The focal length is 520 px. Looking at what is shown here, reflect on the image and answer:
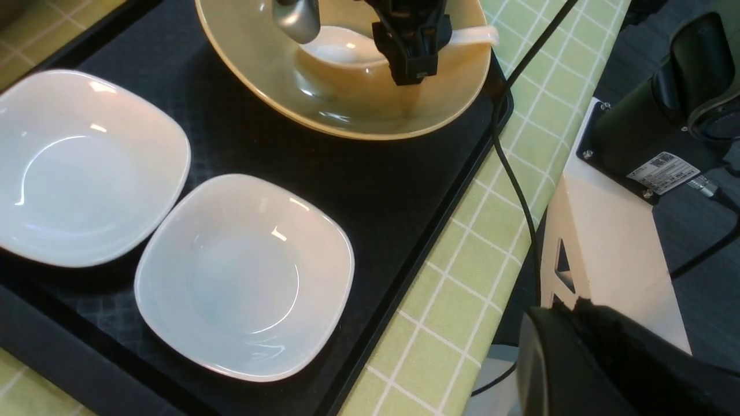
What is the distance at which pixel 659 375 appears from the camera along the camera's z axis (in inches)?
3.40

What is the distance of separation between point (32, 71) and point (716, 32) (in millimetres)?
521

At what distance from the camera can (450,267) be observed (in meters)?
0.415

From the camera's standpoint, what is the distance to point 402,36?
13.25 inches

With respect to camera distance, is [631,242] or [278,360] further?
[631,242]

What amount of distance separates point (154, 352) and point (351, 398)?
5.13 inches

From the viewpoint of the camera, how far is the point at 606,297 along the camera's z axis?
0.496 m

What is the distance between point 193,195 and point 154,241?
0.040 metres

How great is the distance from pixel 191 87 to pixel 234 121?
0.042 metres

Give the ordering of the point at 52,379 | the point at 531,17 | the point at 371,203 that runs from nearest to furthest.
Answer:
1. the point at 52,379
2. the point at 371,203
3. the point at 531,17

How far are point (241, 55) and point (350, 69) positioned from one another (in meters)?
0.103

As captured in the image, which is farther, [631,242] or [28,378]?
[631,242]

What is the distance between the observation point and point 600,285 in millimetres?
497

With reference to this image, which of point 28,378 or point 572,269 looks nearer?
point 28,378

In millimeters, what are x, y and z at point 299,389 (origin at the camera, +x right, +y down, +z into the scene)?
(-47, 114, 341)

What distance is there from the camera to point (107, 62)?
394mm

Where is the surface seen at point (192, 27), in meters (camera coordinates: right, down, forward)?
(-0.146, -0.153, 0.428)

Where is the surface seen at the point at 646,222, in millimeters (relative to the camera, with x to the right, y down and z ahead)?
(272, 8, 519)

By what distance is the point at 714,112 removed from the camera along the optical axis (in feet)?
1.346

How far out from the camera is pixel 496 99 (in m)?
0.492

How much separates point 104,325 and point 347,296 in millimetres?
152

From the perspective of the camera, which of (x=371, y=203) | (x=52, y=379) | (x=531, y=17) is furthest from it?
(x=531, y=17)

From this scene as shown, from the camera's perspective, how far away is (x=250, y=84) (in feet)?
1.086
